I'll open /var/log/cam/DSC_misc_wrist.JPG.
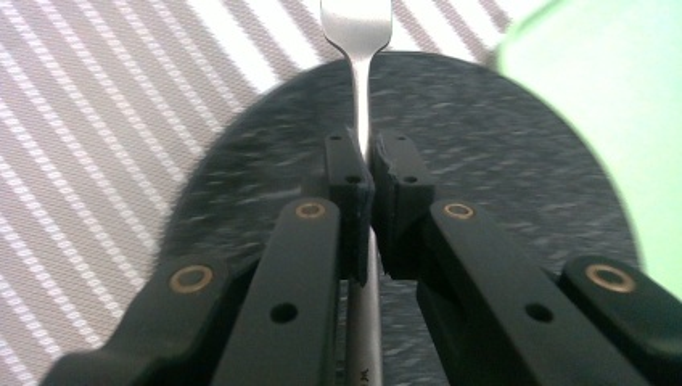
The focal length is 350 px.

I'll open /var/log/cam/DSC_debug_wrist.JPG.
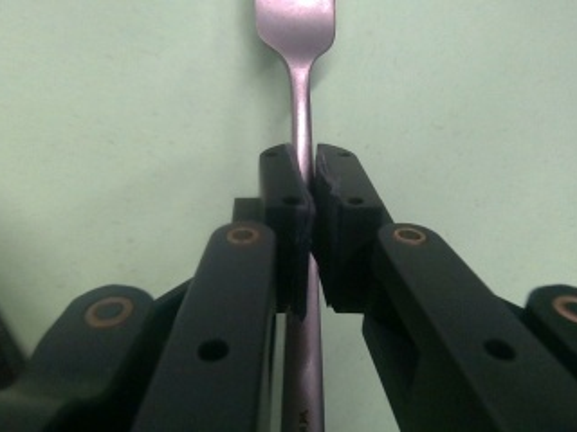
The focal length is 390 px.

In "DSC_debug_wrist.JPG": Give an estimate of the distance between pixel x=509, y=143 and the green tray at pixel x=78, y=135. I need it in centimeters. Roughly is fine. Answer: 15 cm
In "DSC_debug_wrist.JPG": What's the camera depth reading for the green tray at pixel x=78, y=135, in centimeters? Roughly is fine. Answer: 11 cm
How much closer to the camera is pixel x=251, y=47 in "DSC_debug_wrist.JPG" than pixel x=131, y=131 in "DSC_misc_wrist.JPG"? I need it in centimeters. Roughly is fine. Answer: 2 cm
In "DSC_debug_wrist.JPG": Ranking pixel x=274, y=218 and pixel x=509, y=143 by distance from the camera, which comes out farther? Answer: Pixel x=509, y=143
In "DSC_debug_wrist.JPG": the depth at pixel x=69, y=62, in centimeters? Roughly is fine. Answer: 11 cm
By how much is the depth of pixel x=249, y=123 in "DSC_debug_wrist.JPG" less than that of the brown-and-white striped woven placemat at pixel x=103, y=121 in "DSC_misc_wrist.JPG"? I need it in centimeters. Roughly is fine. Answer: 2 cm
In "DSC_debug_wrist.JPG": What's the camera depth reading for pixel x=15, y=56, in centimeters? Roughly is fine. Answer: 11 cm
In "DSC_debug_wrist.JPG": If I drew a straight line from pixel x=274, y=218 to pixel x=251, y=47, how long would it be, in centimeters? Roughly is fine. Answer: 7 cm
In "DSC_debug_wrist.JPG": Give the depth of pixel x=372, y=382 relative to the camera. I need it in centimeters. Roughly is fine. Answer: 13 cm
